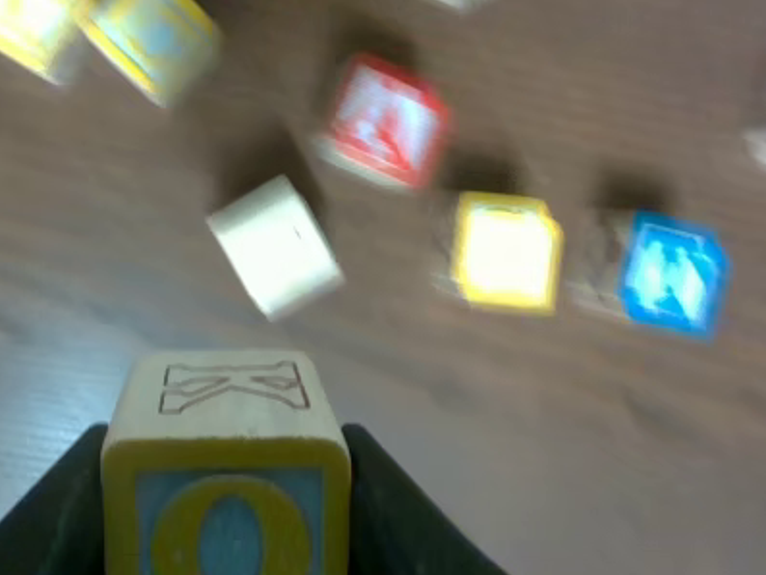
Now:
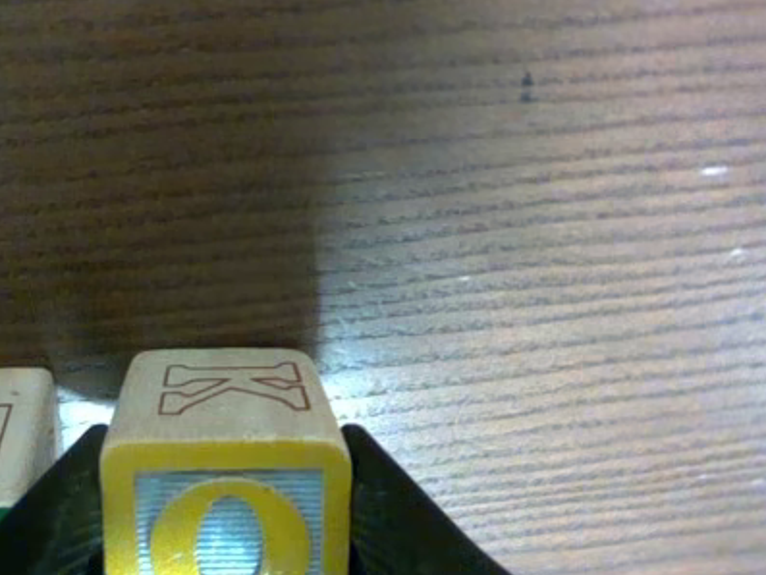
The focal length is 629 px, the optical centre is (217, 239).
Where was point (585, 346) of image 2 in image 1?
out of view
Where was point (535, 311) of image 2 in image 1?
out of view
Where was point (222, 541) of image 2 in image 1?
moved
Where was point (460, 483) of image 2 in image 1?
out of view
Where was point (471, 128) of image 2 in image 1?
[614, 541]
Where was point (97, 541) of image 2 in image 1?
on the gripper
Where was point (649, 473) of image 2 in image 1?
out of view
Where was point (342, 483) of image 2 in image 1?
on the gripper
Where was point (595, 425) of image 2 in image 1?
out of view
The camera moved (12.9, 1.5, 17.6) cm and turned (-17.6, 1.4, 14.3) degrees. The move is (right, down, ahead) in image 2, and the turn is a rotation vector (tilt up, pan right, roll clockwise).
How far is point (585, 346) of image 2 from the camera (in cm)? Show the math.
Match in image 1: out of view, so can't triangulate
Depth by eye ≈ 11.2 cm
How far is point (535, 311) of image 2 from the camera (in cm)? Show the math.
Match in image 1: out of view, so can't triangulate
Depth by eye ≈ 10.8 cm
